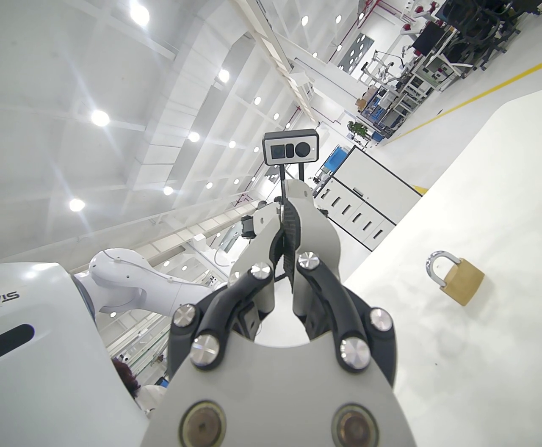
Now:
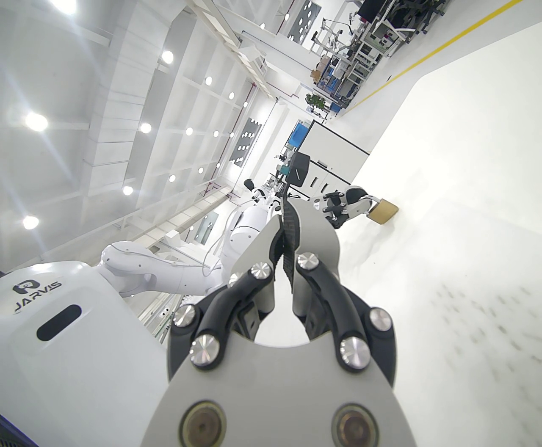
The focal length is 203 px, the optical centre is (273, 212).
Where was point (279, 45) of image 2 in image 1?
[328, 74]
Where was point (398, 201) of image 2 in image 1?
[481, 263]
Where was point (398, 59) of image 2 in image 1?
[451, 93]
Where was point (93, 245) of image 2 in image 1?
[127, 236]
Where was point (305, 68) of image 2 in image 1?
[351, 96]
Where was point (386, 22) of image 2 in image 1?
[442, 56]
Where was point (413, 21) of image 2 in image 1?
[471, 57]
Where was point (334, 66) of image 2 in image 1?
[381, 96]
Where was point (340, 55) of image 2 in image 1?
[389, 86]
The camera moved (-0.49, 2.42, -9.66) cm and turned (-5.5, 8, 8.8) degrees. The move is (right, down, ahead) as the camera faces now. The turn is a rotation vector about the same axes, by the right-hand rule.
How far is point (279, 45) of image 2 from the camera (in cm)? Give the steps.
Match in image 1: (328, 74)
Lens distortion: too large to triangulate
Depth ≈ 455.7 cm
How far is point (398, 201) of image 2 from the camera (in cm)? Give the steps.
Match in image 1: (481, 263)
Lens distortion: too large to triangulate
Depth ≈ 35.8 cm
